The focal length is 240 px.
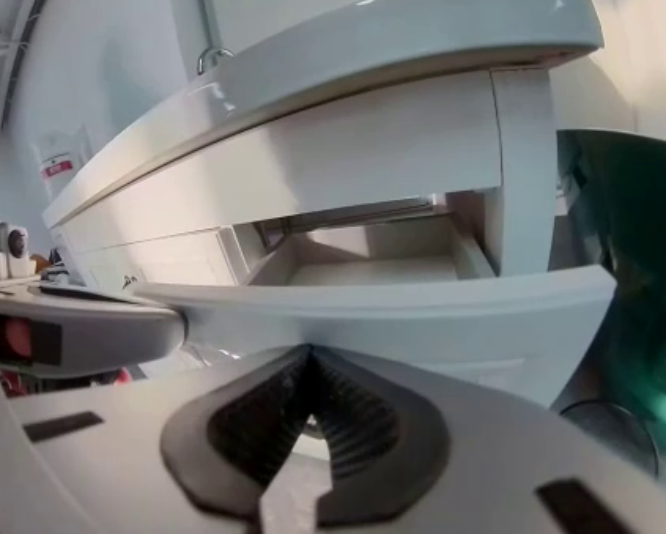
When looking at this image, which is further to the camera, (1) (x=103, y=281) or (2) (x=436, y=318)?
(1) (x=103, y=281)

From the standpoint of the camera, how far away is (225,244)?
0.269 meters

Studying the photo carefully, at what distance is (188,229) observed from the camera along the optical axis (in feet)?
0.871

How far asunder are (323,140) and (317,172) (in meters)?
0.027

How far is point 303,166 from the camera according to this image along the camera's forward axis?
19.0cm

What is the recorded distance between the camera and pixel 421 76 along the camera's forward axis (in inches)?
5.07

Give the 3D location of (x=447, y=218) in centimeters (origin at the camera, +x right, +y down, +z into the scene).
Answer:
(15.0, -6.0, 28.9)

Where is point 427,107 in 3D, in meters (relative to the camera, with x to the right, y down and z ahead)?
(0.071, -0.114, 0.144)

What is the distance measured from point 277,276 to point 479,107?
28.5 cm

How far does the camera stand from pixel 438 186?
17.4 cm

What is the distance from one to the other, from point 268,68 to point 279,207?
0.121m

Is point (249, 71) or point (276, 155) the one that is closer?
point (249, 71)

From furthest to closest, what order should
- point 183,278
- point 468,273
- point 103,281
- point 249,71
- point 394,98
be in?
point 103,281 > point 183,278 > point 468,273 > point 394,98 > point 249,71

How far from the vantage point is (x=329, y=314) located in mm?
106

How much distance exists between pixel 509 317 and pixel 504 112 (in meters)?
0.148

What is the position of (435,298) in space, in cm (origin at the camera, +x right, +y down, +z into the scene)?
(4.4, 1.4, 10.0)

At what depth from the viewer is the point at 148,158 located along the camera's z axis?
0.185 m

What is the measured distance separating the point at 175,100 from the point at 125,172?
125 mm

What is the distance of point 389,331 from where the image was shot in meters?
0.103

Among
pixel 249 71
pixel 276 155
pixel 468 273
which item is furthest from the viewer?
pixel 468 273

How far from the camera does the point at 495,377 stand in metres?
0.099

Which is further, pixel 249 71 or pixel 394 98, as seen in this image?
pixel 394 98
